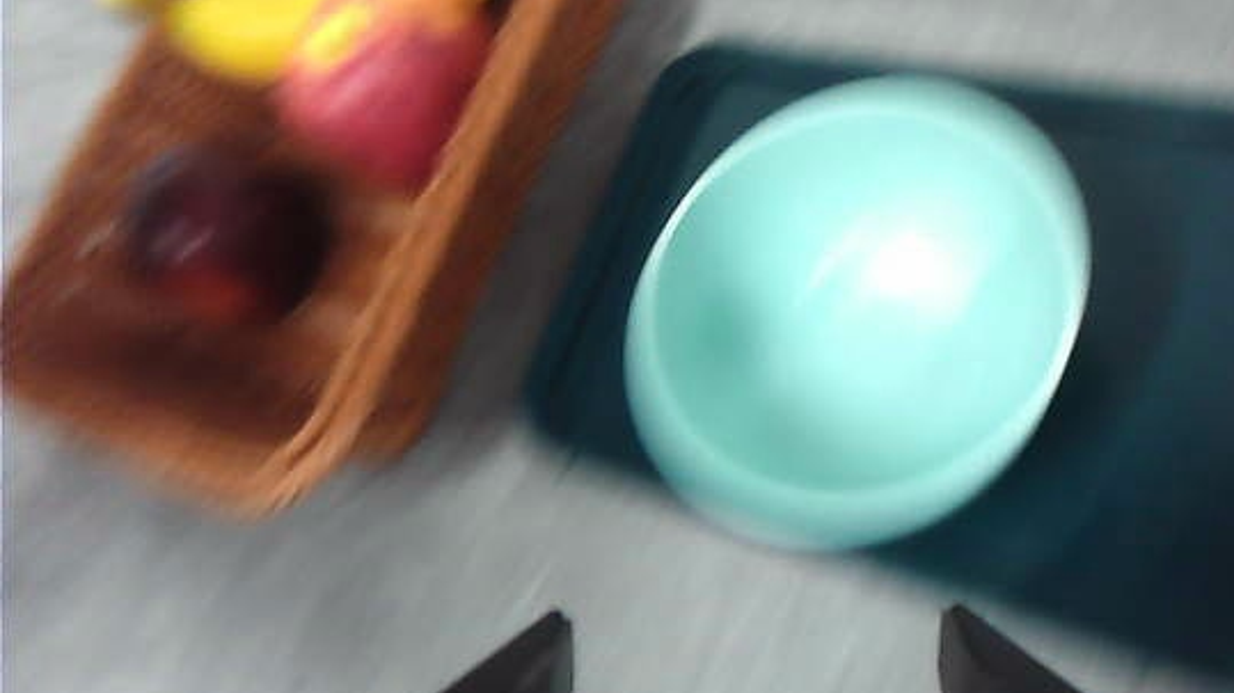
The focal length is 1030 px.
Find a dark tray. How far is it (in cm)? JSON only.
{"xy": [1207, 506], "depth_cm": 27.5}
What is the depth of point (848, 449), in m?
0.30
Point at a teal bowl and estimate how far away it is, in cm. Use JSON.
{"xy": [857, 307], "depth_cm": 32.5}
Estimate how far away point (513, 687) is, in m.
0.10
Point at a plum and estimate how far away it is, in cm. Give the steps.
Pixel: (225, 232)
Edges: (199, 319), (247, 162)
Apparent size = √((247 − 199)² + (319 − 162)²) = 164 px
Real size ≈ 6.3 cm
Depth = focal length × real size ÷ apparent size = 1030 × 6.3 ÷ 164 = 39.6 cm
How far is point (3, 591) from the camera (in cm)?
42.8
